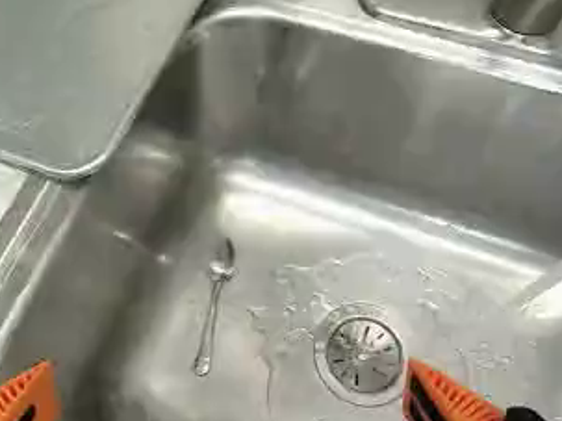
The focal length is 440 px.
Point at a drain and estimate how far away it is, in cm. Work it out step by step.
Position in the image: (360, 353)
Edges: (358, 305), (358, 405)
Size in the image = 405 - 305 = 100 px
Physical size ~ 11.2 cm
Distance from the camera = focal length * physical size / size in the image = 440 * 11.2 / 100 = 49.3 cm
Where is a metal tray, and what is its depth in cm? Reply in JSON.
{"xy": [30, 43], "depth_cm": 38.1}
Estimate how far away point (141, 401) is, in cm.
48.0
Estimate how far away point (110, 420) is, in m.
0.459
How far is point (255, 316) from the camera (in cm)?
51.5
